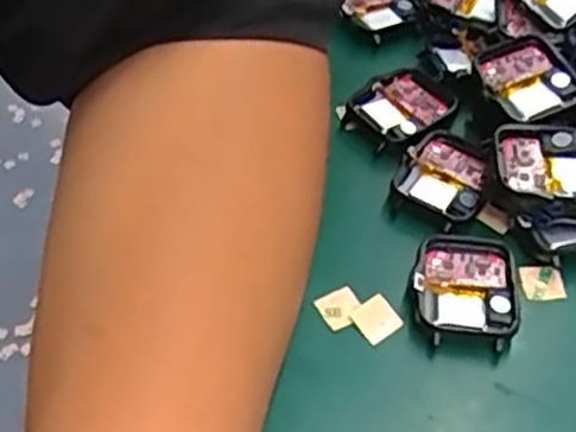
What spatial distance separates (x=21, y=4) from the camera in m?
0.242

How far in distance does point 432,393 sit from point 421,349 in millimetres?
19

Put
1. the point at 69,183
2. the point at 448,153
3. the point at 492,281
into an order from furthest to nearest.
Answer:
the point at 448,153 → the point at 492,281 → the point at 69,183

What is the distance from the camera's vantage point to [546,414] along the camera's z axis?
283 mm

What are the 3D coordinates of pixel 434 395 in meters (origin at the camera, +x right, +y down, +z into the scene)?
(0.051, 0.063, 0.285)

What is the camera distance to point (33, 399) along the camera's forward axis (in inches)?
9.47

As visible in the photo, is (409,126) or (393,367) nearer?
(393,367)

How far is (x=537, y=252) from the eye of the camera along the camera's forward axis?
0.318m

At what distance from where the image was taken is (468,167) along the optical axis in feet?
1.127

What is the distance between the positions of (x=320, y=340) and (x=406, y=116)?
0.115m

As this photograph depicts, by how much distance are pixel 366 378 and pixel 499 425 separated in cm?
4.8

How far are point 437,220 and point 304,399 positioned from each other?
0.301 ft

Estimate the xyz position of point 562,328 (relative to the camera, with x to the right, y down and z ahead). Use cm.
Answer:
(10.4, 4.3, 30.8)

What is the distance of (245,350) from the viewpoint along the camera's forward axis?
23.4 centimetres

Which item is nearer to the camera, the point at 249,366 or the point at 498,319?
the point at 249,366

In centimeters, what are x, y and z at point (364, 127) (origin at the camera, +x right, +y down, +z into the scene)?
(3.4, -3.9, 36.2)

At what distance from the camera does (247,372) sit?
235mm

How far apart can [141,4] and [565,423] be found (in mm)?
200

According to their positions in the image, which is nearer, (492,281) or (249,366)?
(249,366)

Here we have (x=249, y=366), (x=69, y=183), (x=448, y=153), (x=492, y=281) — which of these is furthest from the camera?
(x=448, y=153)

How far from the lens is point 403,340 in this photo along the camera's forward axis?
30.2 centimetres

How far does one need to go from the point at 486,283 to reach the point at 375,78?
0.377ft

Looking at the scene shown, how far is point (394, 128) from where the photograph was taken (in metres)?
0.356
